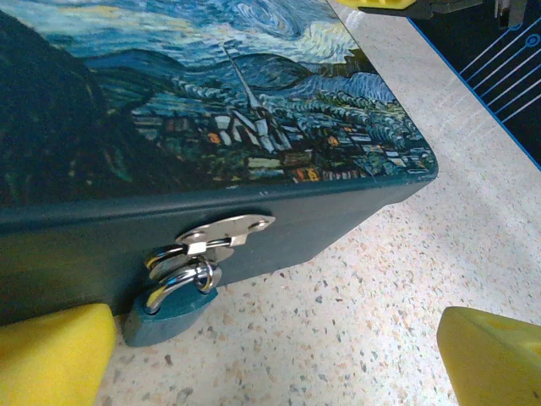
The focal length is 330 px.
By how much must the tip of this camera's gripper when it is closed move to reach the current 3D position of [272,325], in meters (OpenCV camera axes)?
(0.000, 0.016, 0.041)

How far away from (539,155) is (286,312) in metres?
0.566

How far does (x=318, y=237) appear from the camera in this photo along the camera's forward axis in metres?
0.124

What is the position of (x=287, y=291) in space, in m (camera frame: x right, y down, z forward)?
(0.008, 0.039, 0.146)

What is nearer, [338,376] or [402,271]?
[338,376]

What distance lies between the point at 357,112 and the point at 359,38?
33.6 cm

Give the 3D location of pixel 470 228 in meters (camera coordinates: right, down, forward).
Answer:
(0.161, 0.021, 0.263)

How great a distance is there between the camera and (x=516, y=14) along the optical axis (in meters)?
0.150

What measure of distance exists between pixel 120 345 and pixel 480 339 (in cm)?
10.2

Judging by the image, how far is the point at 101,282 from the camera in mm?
77

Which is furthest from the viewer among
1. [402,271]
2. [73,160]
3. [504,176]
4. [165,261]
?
[504,176]

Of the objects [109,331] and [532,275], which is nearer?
[109,331]

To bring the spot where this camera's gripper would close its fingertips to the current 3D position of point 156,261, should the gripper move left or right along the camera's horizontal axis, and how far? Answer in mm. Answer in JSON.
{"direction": "left", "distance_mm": 27}

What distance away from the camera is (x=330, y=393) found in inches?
5.12

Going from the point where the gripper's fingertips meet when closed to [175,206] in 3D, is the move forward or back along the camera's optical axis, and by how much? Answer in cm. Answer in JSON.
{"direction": "back", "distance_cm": 3.7}

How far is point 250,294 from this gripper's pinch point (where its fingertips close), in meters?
0.044

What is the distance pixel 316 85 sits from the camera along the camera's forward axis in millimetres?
99

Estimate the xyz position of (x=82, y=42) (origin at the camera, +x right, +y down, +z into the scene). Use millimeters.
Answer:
(-37, -32, 65)

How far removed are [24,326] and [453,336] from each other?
10.7 cm

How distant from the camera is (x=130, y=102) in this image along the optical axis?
0.205 ft

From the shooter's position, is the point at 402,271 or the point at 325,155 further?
the point at 402,271

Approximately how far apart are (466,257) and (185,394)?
0.216 m

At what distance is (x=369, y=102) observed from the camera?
110mm

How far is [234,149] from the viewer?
69 millimetres

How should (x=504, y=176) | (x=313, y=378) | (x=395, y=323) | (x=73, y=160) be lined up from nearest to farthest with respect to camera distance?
1. (x=73, y=160)
2. (x=313, y=378)
3. (x=395, y=323)
4. (x=504, y=176)

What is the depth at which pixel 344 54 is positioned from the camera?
0.399 feet

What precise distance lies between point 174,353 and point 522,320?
0.797 ft
